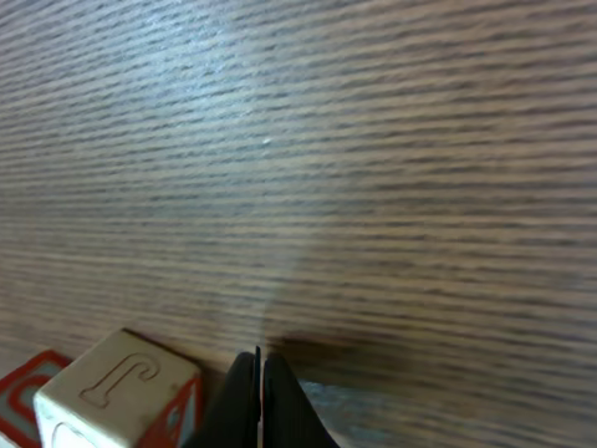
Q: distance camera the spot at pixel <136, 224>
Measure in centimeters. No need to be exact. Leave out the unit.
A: 10
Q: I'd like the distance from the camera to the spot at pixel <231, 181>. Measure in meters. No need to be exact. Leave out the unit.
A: 0.09
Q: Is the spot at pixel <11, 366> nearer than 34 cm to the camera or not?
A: yep
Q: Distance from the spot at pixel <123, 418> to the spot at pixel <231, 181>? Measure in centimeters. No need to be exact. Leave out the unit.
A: 6
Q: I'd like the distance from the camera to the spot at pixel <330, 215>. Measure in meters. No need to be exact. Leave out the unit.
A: 0.08
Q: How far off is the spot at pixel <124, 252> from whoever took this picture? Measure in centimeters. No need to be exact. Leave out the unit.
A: 11
